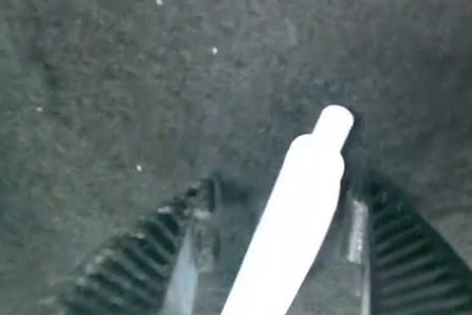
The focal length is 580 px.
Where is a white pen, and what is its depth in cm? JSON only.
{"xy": [302, 193], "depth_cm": 11.7}
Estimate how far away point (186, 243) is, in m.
0.11
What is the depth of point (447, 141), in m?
0.11
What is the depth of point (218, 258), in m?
0.13
